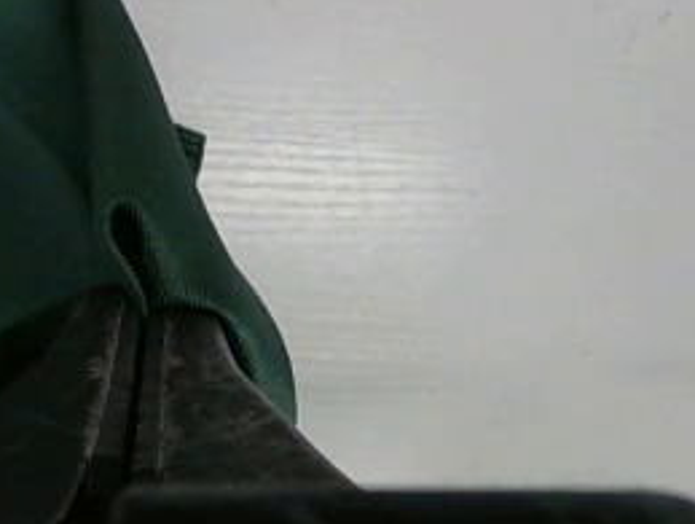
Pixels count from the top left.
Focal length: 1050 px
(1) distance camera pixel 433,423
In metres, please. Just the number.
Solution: 0.427
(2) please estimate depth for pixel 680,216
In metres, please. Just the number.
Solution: 0.475
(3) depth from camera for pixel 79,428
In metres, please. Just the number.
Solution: 0.088
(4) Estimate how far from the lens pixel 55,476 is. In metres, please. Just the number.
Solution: 0.077
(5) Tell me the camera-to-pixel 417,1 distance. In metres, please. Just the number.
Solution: 0.408
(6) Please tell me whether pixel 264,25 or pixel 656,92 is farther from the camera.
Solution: pixel 656,92
